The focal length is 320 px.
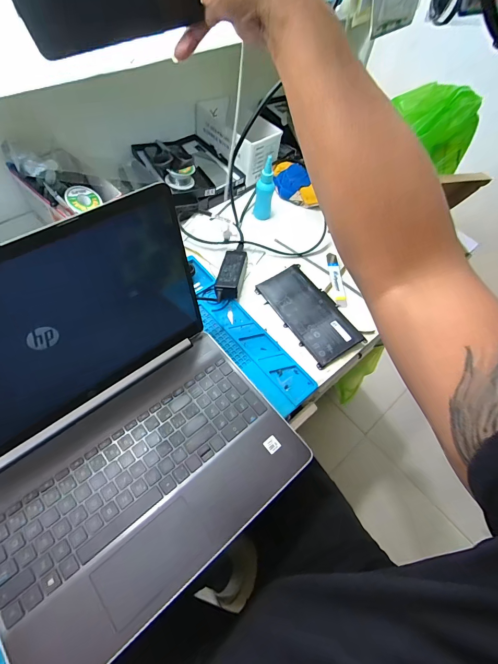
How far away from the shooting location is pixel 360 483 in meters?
1.21

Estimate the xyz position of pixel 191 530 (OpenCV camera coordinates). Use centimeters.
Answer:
(-6.7, 22.9, 36.6)

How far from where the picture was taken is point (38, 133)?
0.57 m

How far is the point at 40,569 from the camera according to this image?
0.33 metres

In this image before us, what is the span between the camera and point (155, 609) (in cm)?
33.0

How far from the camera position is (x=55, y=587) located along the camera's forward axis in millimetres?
327

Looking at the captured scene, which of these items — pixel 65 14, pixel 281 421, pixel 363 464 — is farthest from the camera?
pixel 363 464

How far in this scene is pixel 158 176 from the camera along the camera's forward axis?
61.2 centimetres

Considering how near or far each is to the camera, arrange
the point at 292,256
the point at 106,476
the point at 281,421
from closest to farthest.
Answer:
the point at 106,476 → the point at 281,421 → the point at 292,256

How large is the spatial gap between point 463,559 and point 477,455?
0.07m

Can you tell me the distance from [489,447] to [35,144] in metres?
0.77

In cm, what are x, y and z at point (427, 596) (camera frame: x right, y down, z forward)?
(11.7, 17.4, 20.9)

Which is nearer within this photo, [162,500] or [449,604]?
[449,604]

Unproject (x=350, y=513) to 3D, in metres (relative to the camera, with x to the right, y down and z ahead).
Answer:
(0.188, 0.338, 0.590)

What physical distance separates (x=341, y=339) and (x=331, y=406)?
0.79m

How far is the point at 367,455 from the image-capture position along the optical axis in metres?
1.19

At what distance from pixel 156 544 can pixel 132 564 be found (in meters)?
0.03

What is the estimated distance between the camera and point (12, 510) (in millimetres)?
356

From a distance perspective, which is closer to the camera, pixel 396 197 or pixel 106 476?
pixel 396 197

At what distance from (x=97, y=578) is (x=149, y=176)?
0.62 m

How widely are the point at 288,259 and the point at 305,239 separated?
5.3cm

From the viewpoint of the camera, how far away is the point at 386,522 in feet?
3.63

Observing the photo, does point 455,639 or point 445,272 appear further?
point 445,272
